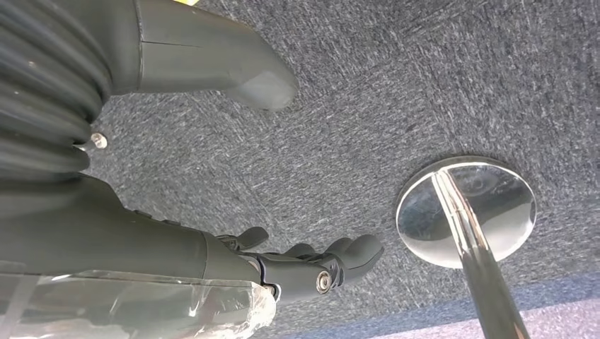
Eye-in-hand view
From the viewpoint of this shot, is the spot at pixel x=504, y=120 under 26 centimetres away?
A: Yes
B: No
Answer: B
How far away does the spot at pixel x=310, y=37 sit from the point where this was shot?
A: 59.7 centimetres
B: 252.4 centimetres
C: 122.7 centimetres
D: 519.3 centimetres
Answer: A
What is the distance between the camera and the spot at pixel x=500, y=31?
A: 75.7 centimetres
B: 53.9 centimetres
Answer: B
Verify: the spot at pixel x=356, y=186 has smaller depth from the camera than the spot at pixel x=273, y=34.
A: Yes
B: No
Answer: B
